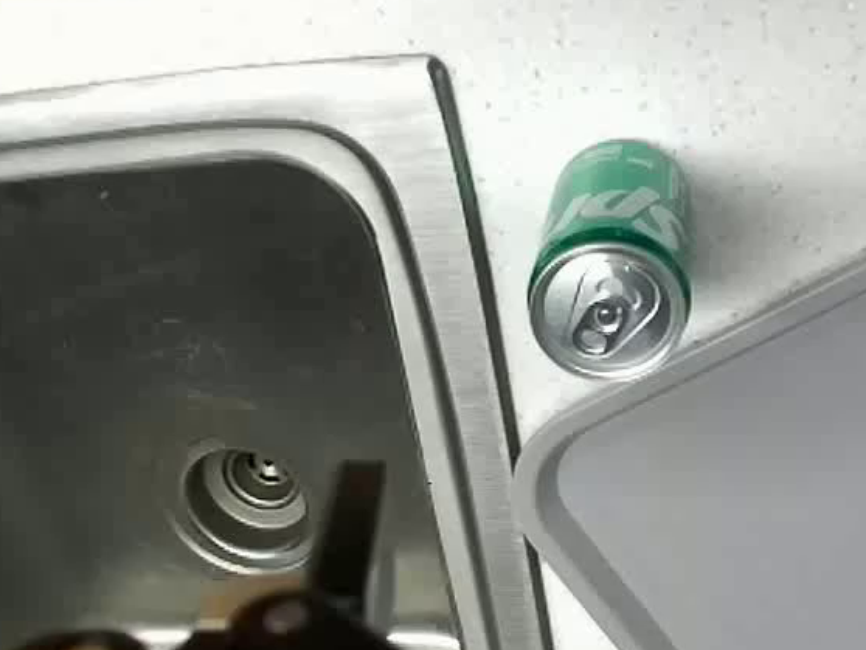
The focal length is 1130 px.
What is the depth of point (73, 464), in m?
0.776
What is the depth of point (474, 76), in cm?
46.1
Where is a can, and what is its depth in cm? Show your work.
Position in the image: (607, 278)
Edges: (538, 255), (687, 261)
Span in the image = sqrt((687 - 538)^2 + (261 - 255)^2) = 149 px
Real span: about 5.1 cm
Distance from the camera = focal length * real span / span in the image = 1130 * 5.1 / 149 = 38.7 cm
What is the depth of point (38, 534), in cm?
79.9
